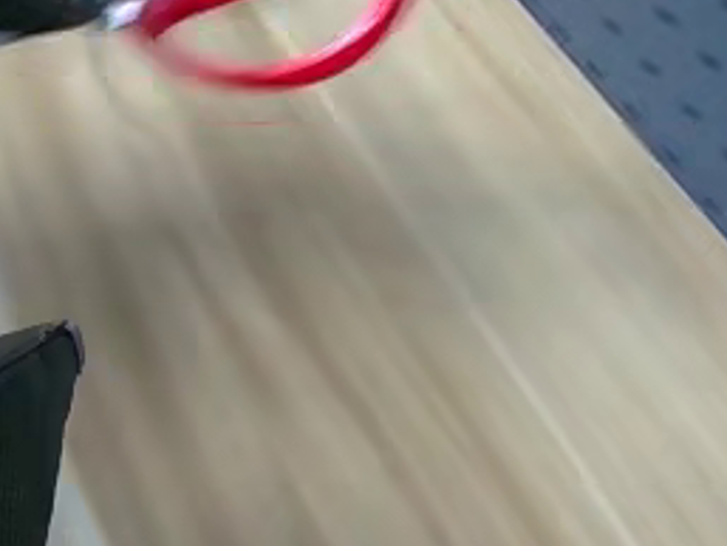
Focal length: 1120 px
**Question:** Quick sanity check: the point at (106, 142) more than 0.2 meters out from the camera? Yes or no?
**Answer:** yes

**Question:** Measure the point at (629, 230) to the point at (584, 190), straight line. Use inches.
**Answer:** about 0.9 inches

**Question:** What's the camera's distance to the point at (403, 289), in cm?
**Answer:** about 38.1 centimeters

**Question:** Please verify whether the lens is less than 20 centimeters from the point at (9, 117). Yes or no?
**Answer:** no

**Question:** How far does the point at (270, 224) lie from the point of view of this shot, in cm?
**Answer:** about 39.3 centimeters

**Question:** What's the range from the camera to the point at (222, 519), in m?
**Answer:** about 0.332 meters

